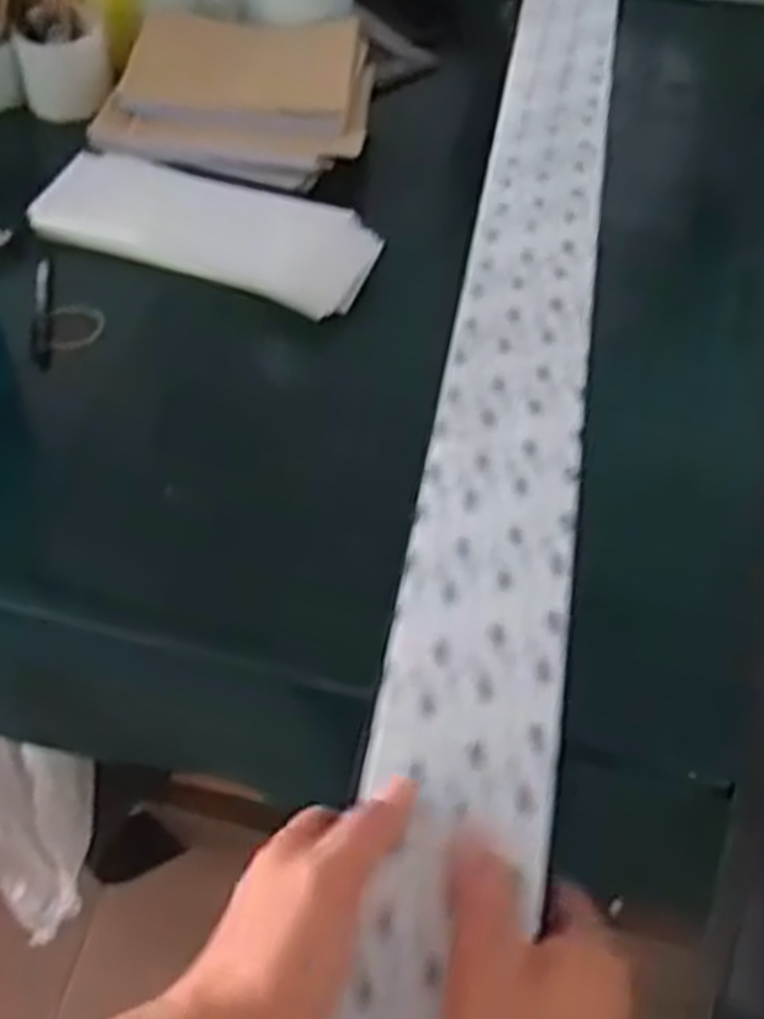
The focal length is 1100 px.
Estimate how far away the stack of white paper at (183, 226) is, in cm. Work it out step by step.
Endpoints: (52, 181), (367, 276)
Actual size ≈ 28.8 cm
Apparent size = √((367 - 52)² + (276 - 181)²) = 329 px
Distance = focal length × actual size / apparent size = 1100 × 28.8 / 329 = 96.3 cm
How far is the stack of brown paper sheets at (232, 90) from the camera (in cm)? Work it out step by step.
Endpoints: (91, 122), (367, 130)
Actual size ≈ 26.1 cm
Apparent size = √((367 - 91)² + (130 - 122)²) = 276 px
Distance = focal length × actual size / apparent size = 1100 × 26.1 / 276 = 104.0 cm
